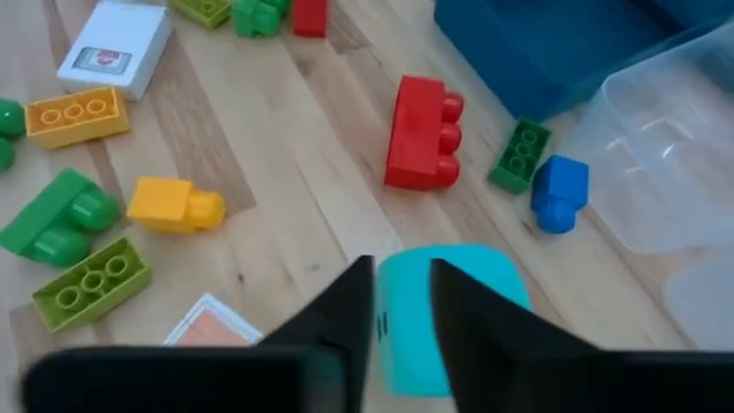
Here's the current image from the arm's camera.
(1) For the blue brick at pixel 559,199 to end up at the green brick at pixel 95,286, does it shift right or left?
(A) left
(B) right
Solution: (A) left
(2) If we want the gripper farther from the blue tray at pixel 544,47, do we nudge it right or left?
(A) left
(B) right
Solution: (A) left
(3) The blue tray at pixel 544,47 doesn't move, so does the green brick at pixel 95,286 have to travel farther from the camera or closer to the camera to get to it?
(A) closer
(B) farther
Solution: (B) farther
